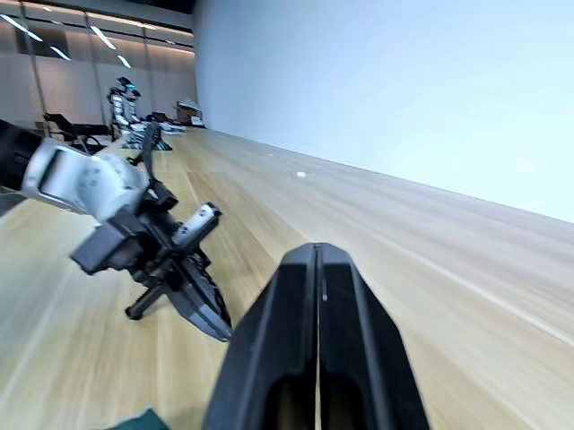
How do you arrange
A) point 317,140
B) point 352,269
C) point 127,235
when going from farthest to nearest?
1. point 317,140
2. point 127,235
3. point 352,269

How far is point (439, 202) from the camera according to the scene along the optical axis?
1.981ft

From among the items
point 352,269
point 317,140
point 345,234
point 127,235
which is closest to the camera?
point 352,269

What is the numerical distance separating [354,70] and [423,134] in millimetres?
306

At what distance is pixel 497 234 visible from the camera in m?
0.454

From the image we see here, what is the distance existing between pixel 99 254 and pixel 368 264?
289 millimetres

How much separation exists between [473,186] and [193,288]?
64.2 centimetres

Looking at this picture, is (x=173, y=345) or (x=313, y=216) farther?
(x=313, y=216)

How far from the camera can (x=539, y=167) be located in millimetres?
507

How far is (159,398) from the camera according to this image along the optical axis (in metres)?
0.189

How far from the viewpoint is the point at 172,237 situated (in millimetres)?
247

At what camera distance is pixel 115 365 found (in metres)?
0.212

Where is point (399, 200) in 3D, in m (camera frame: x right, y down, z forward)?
(0.236, -0.069, 0.609)

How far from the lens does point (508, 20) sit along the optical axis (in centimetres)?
49.5

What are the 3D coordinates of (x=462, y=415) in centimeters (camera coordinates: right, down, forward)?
(11.3, 12.4, 18.1)

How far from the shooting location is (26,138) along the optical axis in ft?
0.783

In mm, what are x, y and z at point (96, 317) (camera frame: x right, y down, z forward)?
(-187, 82, 257)

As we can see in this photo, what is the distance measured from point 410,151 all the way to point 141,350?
73.3cm

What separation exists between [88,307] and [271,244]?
22.1cm

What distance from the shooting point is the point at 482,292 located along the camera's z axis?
31.5 centimetres

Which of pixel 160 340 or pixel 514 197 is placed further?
pixel 514 197

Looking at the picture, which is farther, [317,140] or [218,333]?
[317,140]

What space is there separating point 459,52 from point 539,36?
14.5cm
